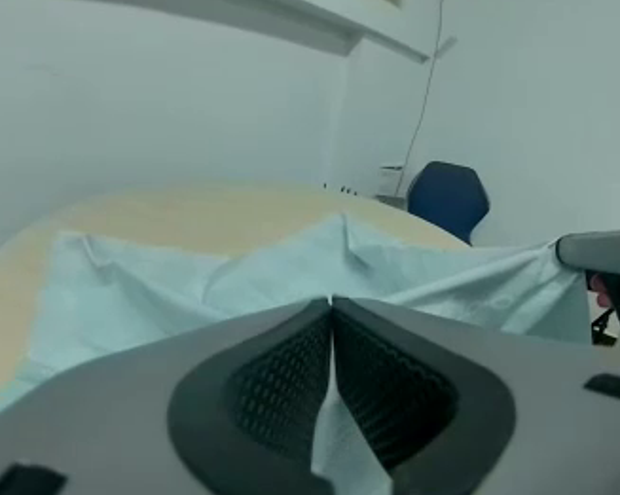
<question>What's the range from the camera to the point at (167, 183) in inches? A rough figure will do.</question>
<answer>42</answer>
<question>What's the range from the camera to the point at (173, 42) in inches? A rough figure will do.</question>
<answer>32</answer>
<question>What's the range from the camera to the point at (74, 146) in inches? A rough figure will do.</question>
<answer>31</answer>
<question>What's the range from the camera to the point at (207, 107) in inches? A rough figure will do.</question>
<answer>40</answer>
